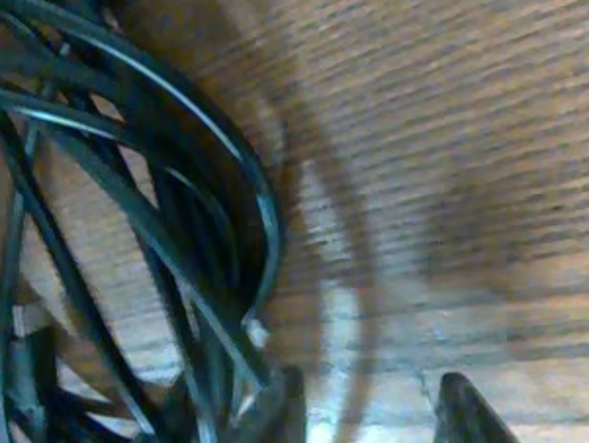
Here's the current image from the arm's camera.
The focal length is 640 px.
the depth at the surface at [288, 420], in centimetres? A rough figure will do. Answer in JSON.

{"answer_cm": 8}

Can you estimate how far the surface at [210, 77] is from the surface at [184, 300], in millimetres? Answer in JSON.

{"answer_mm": 40}

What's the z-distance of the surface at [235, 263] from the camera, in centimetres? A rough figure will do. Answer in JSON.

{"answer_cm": 11}

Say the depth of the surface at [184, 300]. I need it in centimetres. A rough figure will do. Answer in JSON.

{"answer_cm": 12}

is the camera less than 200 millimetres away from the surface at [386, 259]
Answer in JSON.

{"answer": true}

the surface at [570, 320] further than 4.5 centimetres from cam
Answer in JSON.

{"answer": true}

